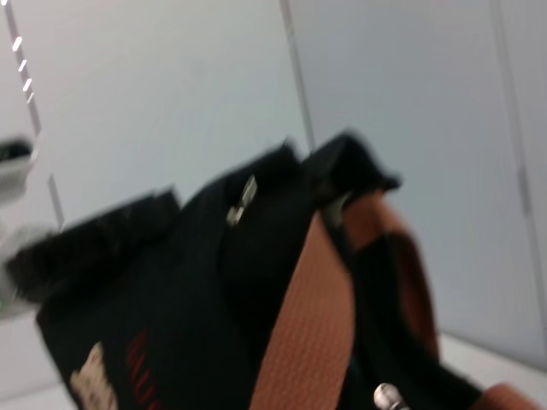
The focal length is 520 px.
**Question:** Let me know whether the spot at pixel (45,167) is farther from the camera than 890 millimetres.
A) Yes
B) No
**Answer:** B

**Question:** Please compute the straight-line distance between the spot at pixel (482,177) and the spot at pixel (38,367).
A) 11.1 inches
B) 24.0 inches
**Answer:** B

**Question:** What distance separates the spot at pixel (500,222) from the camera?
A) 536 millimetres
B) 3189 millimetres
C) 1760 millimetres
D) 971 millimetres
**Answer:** A

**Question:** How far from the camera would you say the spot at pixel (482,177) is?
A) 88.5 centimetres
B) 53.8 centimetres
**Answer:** B

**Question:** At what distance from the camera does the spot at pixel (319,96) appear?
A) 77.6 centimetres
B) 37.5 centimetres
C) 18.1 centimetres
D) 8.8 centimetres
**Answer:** A

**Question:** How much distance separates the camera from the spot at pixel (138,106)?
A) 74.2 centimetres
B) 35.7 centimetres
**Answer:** A

